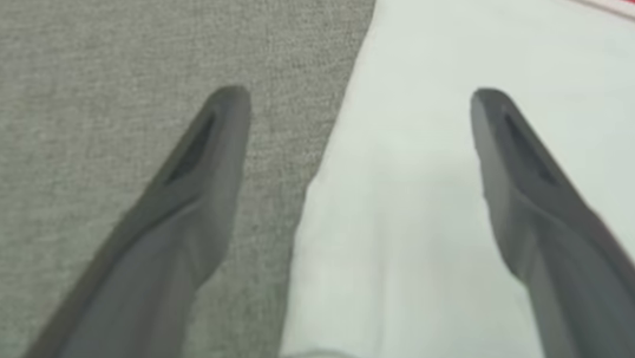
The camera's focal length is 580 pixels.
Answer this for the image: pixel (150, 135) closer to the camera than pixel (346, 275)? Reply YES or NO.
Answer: NO.
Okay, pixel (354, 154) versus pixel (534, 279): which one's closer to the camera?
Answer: It looks like pixel (534, 279) is nearer.
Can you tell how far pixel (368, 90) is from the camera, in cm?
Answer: Maybe 13.8 cm.
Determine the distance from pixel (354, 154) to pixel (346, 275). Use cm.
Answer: 2.7 cm
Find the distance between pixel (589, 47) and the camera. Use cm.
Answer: The depth is 13.6 cm.
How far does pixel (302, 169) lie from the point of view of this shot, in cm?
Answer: Roughly 13.1 cm from the viewpoint.
